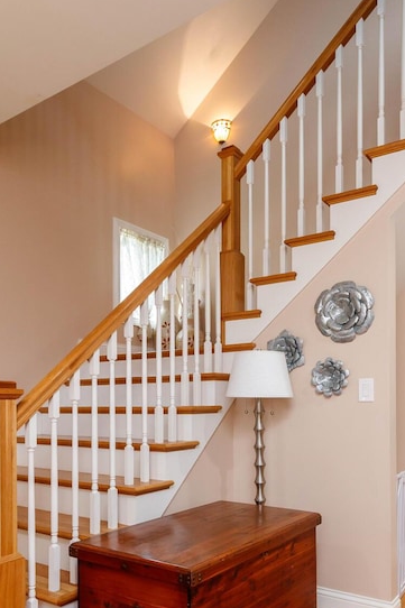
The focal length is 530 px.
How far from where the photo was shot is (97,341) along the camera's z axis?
2299mm

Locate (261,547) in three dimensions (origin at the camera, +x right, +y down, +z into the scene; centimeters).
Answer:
(23, 95, 196)

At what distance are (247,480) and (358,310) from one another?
1112 millimetres

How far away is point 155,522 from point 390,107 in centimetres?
315

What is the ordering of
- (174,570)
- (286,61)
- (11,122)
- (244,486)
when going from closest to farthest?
(174,570)
(244,486)
(11,122)
(286,61)

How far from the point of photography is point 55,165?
387 cm

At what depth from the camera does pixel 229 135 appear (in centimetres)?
486

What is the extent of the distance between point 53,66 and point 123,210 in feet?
6.88

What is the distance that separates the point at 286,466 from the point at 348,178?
6.82ft

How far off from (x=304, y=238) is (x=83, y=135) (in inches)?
84.5

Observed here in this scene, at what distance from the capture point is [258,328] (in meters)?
3.00

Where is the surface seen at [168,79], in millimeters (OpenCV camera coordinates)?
(-292, -1898, 4834)

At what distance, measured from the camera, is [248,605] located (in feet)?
6.06

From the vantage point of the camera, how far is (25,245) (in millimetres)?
3551

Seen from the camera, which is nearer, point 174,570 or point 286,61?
point 174,570

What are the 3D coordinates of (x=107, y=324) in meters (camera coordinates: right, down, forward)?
(-0.43, 0.10, 2.40)

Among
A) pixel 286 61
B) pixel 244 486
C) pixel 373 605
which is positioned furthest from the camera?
pixel 286 61

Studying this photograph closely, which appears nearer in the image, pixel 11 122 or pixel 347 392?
pixel 347 392

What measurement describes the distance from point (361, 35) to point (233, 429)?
2190 millimetres

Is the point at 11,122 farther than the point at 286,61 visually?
No

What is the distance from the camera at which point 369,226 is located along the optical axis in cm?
269

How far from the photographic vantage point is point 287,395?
2507mm

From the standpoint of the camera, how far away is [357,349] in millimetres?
2609
